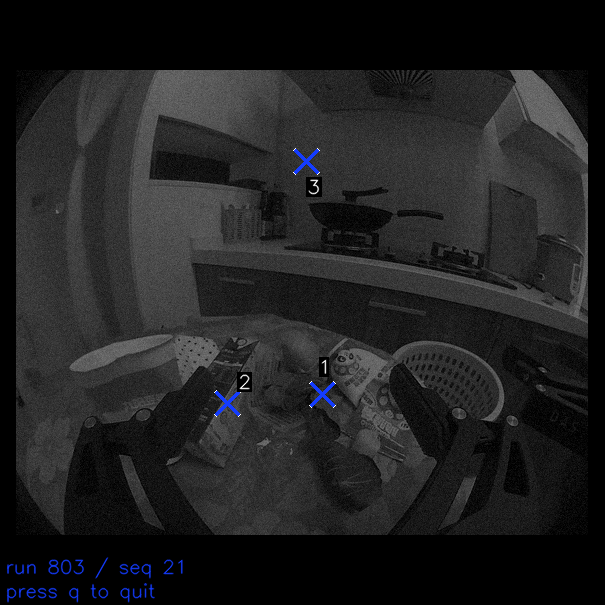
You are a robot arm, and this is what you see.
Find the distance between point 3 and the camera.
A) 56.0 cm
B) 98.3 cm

B

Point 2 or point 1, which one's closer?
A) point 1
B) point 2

B

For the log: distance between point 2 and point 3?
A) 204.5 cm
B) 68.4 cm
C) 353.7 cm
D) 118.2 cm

D

